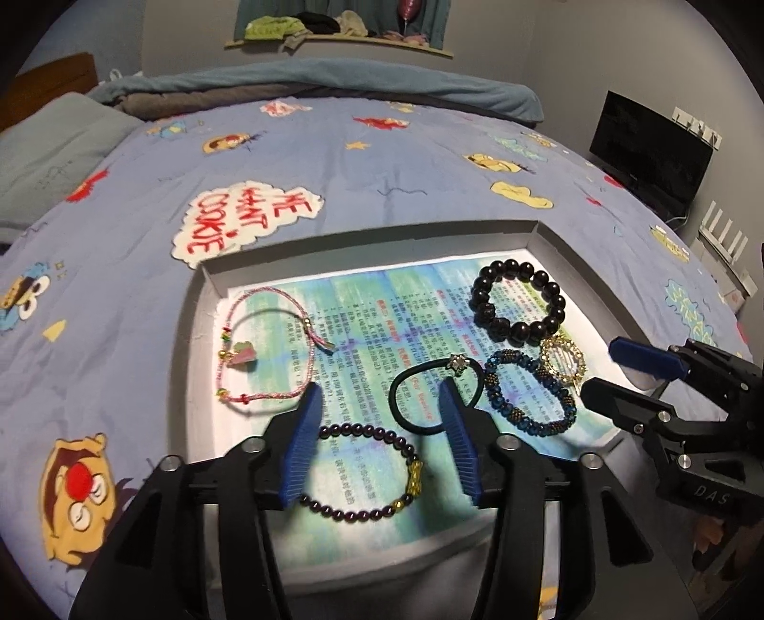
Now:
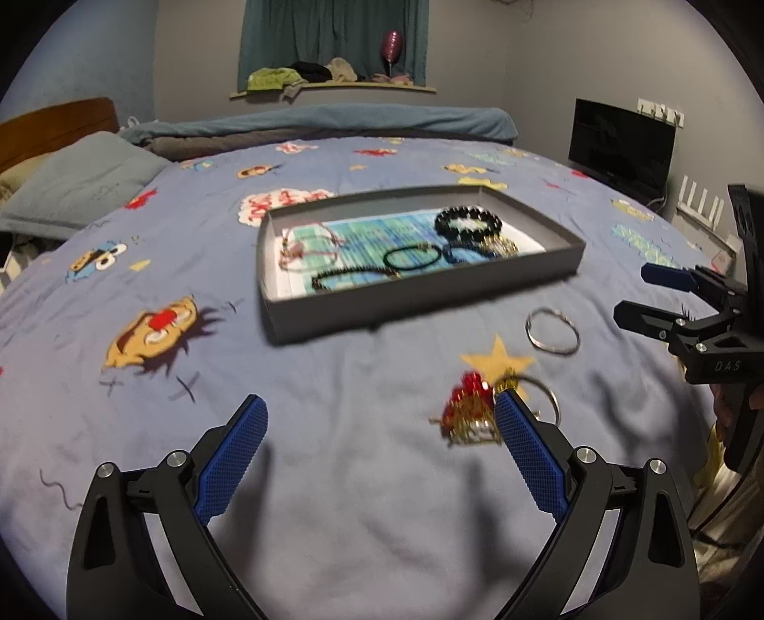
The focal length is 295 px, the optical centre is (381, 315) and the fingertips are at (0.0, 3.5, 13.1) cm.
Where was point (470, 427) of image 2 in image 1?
out of view
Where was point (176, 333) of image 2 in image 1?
[100, 521]
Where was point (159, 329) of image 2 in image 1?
[79, 500]
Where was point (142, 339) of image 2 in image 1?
[66, 512]
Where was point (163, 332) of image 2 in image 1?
[85, 511]
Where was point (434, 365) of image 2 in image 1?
out of view
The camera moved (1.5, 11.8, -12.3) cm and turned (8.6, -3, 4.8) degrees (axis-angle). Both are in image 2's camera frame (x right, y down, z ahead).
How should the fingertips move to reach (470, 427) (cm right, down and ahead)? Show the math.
In image 1: out of view, so can't triangulate
Depth ≈ 14.0 cm
Right of the camera ≈ 4.6 cm
Down from the camera ≈ 5.8 cm
Offset = (right, down, depth) - fingertips = (4.6, 5.8, 14.0) - (0.0, 3.5, 13.1) = (4.6, 2.3, 0.9) cm
Is that point where the fingertips would close? no
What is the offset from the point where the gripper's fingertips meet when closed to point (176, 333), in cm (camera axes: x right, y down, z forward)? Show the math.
In image 1: (100, 521)
Lens distortion: too large to triangulate
Depth ≈ 17.9 cm
Right of the camera ≈ -15.1 cm
Down from the camera ≈ 1.3 cm
Offset = (right, down, depth) - fingertips = (-15.1, 1.3, 17.9) - (0.0, 3.5, 13.1) = (-15.1, -2.2, 4.8) cm
Is that point where the fingertips would close? no
